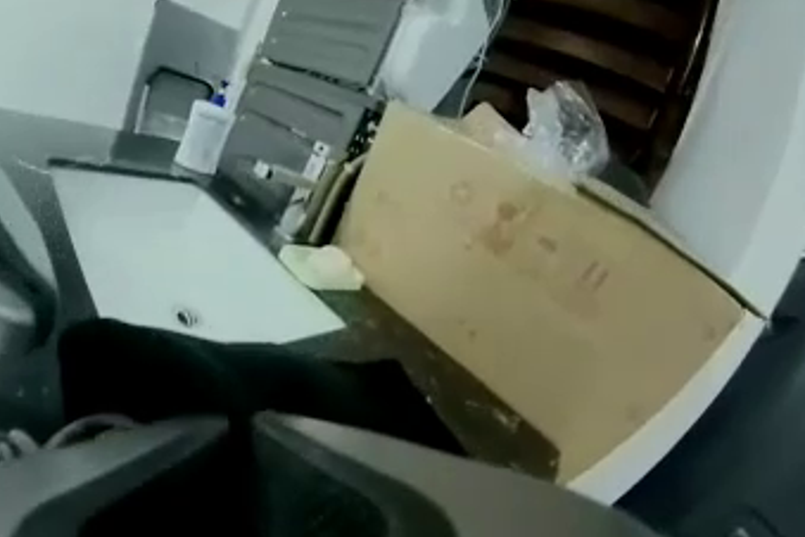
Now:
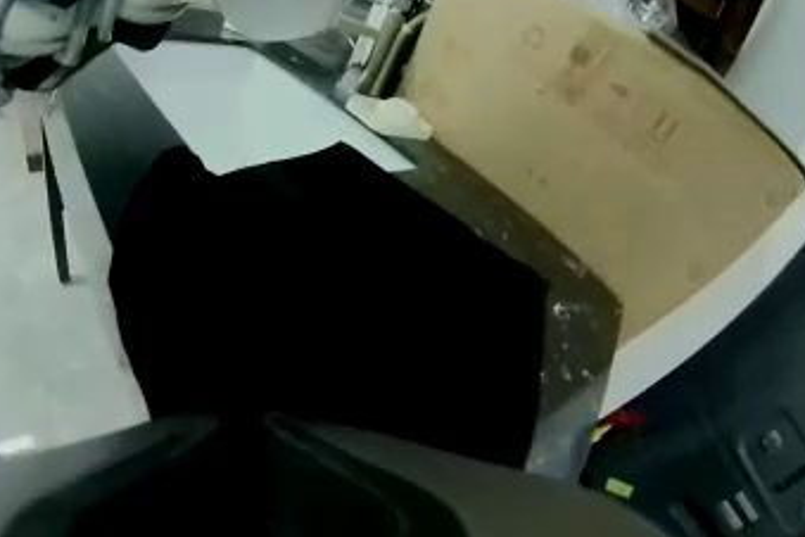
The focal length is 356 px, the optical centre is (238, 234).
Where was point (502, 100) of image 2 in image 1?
[431, 254]
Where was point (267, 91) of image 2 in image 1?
[208, 234]
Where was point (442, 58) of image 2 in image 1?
[374, 210]
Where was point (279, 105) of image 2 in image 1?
[219, 251]
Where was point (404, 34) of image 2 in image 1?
[345, 175]
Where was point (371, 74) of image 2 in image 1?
[310, 218]
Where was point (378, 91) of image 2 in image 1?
[316, 236]
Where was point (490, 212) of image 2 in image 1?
[417, 370]
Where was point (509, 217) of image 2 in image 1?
[438, 372]
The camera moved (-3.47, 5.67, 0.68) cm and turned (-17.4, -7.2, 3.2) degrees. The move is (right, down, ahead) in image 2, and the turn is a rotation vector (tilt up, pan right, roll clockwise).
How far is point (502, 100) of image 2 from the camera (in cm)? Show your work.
In image 1: (431, 254)
Lens distortion: too large to triangulate
Depth ≈ 39.8 cm
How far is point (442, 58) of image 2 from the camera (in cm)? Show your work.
In image 1: (374, 210)
Lens distortion: too large to triangulate
Depth ≈ 45.9 cm
